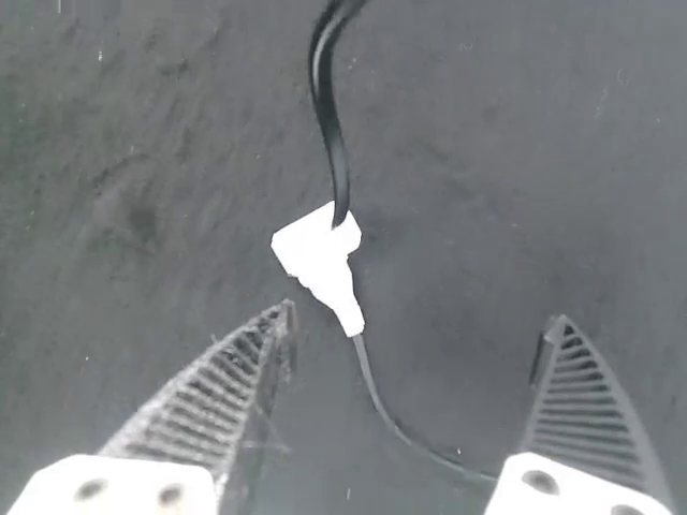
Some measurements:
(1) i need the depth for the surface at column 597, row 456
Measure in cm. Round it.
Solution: About 8 cm.
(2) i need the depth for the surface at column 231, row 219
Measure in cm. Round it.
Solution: About 23 cm.
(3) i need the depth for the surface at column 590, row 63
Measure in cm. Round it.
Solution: About 27 cm.
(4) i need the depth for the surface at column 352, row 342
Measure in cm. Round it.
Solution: About 24 cm.
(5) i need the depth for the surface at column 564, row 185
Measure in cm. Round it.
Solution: About 26 cm.
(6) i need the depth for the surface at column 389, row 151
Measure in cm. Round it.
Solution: About 25 cm.
